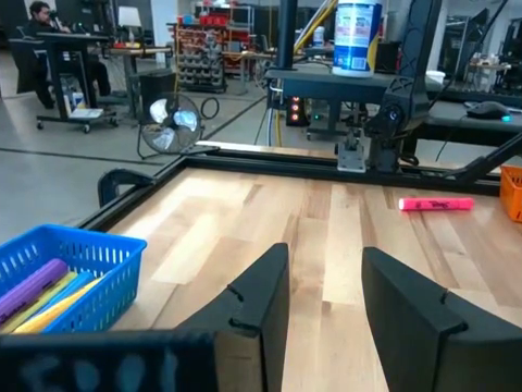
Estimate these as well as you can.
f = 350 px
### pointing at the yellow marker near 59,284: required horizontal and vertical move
Needs 22.8 cm left and 12.6 cm down to point at the yellow marker near 59,284.

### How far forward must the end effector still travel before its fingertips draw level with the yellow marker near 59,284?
It's 17.5 cm.

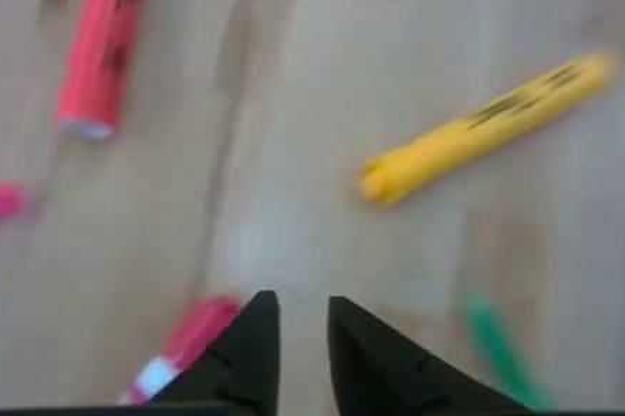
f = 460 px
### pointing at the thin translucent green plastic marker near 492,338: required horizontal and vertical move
Needs 7.7 cm right and 4.3 cm down to point at the thin translucent green plastic marker near 492,338.

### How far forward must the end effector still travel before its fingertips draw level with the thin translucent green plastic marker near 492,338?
It's 5.6 cm.

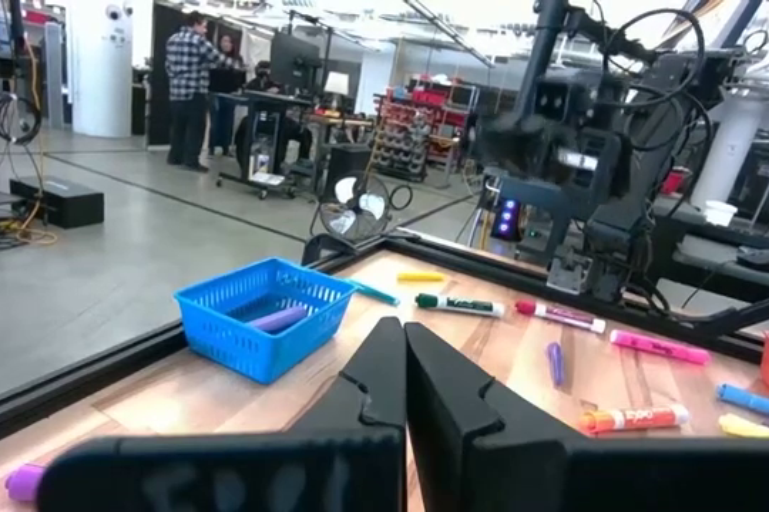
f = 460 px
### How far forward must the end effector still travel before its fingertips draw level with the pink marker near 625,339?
It's 30.8 cm.

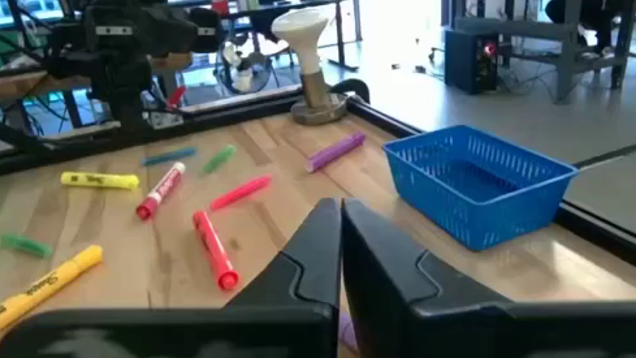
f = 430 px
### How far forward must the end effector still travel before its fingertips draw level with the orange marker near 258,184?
It's 37.4 cm.

